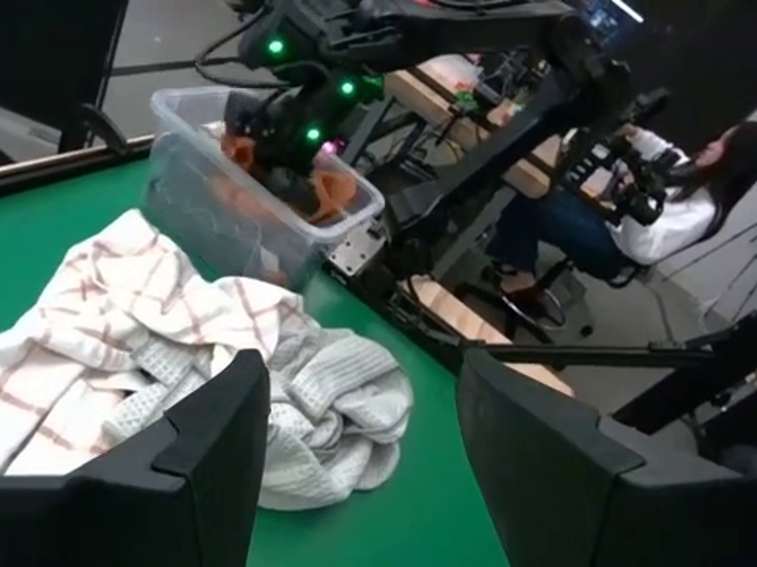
**How far forward, along the gripper's axis, is the towel seen at (131, 331) from the tips of the jaws? Round it. Tell me briefly.**
Approximately 31 centimetres.

**Which way to the towel seen at (131, 331) from the tool tip, left or right? Tell me briefly.**
Left, that's it.

